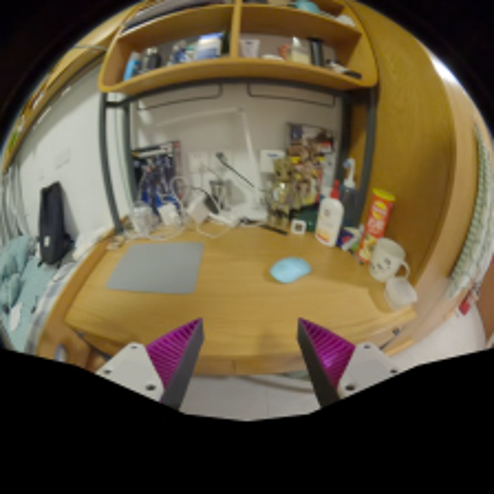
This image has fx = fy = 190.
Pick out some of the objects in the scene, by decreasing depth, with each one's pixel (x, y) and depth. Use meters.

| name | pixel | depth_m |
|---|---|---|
| clear plastic cup | [142, 212] | 0.610 |
| white bottle with red cap | [331, 212] | 0.512 |
| gray mouse pad | [173, 267] | 0.488 |
| blue computer mouse | [290, 270] | 0.445 |
| white mug | [387, 256] | 0.385 |
| clear plastic cup | [398, 292] | 0.344 |

